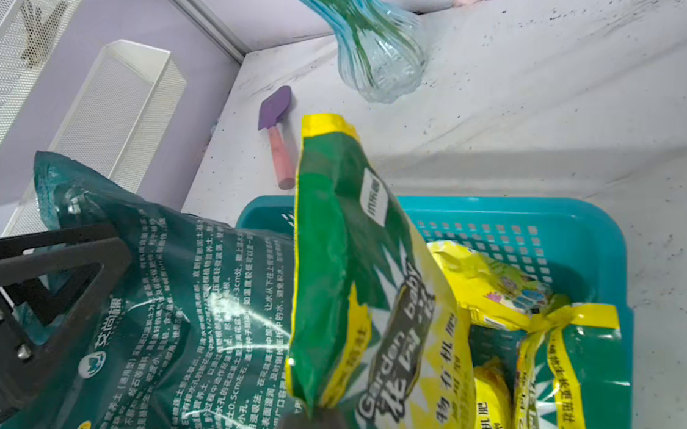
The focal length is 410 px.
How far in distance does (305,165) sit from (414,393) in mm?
74

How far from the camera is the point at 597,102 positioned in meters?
0.410

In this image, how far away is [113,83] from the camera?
613 mm

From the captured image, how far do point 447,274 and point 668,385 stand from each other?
162mm

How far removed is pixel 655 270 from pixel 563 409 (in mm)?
177

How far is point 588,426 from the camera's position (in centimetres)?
21.8

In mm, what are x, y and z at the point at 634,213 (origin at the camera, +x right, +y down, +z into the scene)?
(236, -2, 361)

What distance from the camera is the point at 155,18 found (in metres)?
0.690

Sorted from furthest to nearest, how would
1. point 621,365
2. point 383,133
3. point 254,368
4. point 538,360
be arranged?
1. point 383,133
2. point 254,368
3. point 538,360
4. point 621,365

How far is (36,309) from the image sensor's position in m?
0.210

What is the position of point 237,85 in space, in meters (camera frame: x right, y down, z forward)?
(-0.212, -0.239, 0.790)

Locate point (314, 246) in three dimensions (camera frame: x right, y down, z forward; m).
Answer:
(-0.008, 0.008, 0.108)

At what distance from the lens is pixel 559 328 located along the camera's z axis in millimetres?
239

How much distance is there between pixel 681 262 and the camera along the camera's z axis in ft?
1.093

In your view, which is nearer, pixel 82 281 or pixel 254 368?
pixel 82 281

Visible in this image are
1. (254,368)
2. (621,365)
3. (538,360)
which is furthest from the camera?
(254,368)

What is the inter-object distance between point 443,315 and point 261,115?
592mm

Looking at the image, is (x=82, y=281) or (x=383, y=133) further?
(x=383, y=133)

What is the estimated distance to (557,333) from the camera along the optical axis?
237 mm

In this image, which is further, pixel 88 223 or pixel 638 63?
pixel 638 63

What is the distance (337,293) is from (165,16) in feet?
2.524

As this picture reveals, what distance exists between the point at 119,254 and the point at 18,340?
0.200ft

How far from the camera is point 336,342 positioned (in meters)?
0.099
